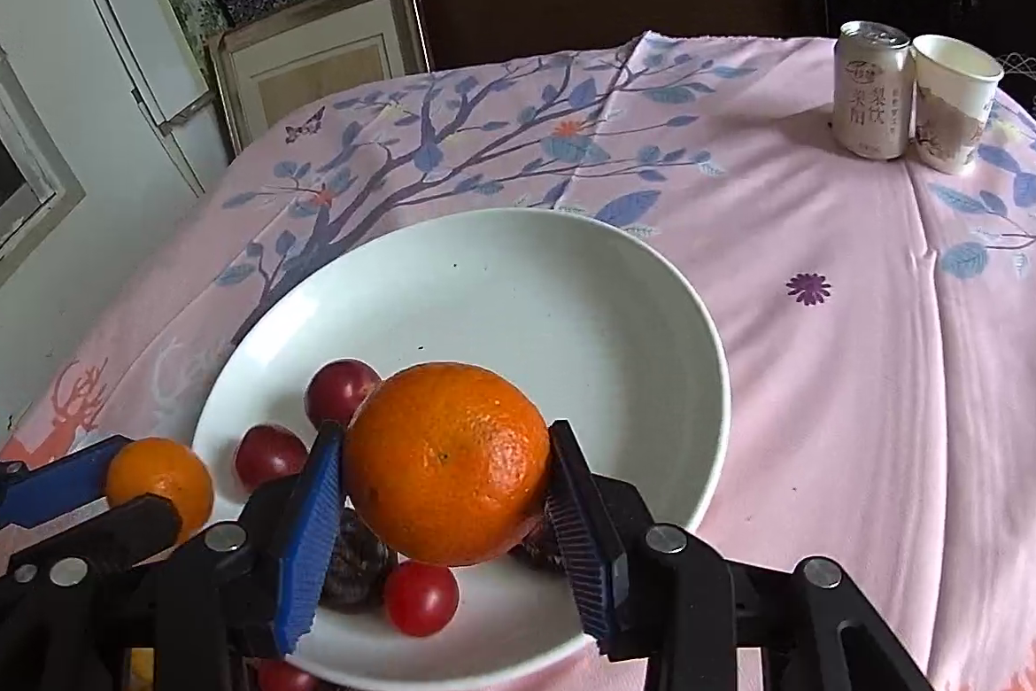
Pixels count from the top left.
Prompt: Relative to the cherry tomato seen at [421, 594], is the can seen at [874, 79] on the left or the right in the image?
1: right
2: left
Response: 1

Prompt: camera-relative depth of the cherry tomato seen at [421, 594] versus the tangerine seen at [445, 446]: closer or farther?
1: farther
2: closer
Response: 1

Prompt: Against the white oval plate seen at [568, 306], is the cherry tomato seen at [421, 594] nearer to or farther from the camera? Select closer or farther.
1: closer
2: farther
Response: 1

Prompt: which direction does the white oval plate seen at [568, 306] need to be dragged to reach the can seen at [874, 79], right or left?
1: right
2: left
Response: 1

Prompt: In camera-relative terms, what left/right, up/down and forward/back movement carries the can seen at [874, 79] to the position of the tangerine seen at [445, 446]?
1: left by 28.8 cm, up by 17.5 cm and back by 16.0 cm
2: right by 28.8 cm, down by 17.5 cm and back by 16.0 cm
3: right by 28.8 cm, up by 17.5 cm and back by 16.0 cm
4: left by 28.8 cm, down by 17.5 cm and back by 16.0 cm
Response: 4

